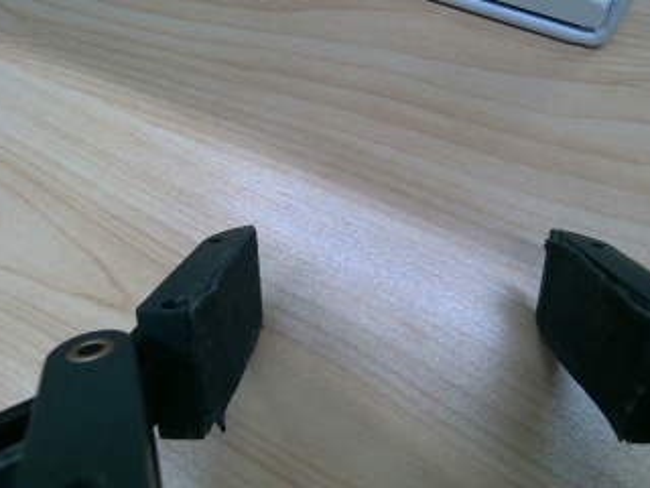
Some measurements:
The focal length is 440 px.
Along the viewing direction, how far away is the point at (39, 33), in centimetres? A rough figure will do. 16
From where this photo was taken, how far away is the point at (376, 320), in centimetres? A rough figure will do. 11
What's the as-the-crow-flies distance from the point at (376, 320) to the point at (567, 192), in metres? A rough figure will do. 0.07
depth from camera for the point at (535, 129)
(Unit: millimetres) 130
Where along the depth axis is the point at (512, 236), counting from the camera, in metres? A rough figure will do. 0.11
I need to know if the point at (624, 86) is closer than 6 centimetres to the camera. Nope.
